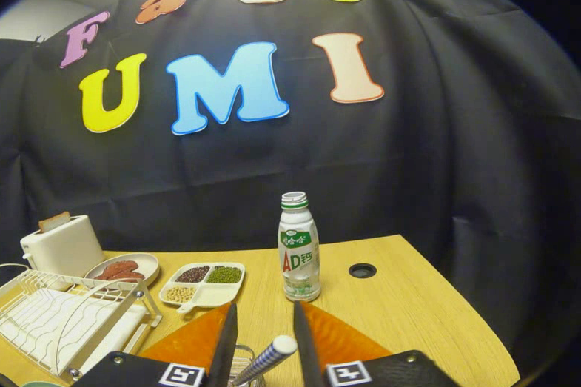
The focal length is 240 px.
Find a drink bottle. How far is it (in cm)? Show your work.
Pixel: (299, 248)
Opposite edges: (278, 248), (318, 245)
Apparent span = √((318 − 278)² + (248 − 245)²) = 40 px
Physical span ≈ 5.9 cm
Depth = focal length × physical span ÷ apparent span = 240 × 5.9 ÷ 40 = 35.4 cm
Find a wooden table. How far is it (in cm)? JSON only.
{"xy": [417, 319], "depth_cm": 27.4}
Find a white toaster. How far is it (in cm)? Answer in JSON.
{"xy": [62, 245], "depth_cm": 42.7}
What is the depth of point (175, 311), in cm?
36.9
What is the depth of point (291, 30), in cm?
56.4
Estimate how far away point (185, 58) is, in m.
0.60
